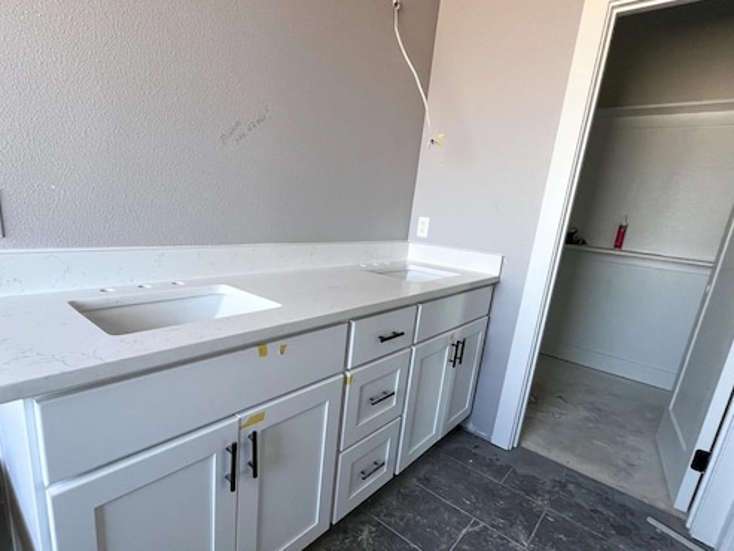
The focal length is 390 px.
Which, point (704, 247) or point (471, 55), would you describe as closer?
point (471, 55)

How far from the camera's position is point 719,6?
2.44 m

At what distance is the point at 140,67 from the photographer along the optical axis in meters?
1.04

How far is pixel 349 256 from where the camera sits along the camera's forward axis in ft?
5.86

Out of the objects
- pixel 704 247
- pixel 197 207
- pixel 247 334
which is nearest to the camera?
pixel 247 334

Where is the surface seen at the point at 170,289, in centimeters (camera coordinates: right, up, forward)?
(-58, -4, 109)

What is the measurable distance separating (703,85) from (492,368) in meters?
2.33

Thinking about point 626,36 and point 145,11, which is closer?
point 145,11

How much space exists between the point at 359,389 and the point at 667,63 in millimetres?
3082

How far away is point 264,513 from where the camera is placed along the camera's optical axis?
3.15 ft

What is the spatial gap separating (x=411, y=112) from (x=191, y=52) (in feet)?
3.65

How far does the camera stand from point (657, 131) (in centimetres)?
293

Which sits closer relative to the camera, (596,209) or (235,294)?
(235,294)

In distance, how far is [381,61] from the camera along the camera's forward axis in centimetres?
175

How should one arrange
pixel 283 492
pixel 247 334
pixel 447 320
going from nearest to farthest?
pixel 247 334
pixel 283 492
pixel 447 320

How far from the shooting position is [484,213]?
1.93 metres

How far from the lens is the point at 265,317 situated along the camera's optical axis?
2.96 ft

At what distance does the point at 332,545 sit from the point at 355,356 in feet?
2.26

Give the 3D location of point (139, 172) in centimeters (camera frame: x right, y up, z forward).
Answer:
(-65, 29, 108)

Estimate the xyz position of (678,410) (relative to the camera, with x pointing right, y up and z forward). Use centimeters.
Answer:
(152, -67, 201)

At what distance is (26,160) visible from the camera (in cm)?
89

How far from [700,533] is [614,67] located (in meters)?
2.87

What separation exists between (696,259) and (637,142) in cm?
91
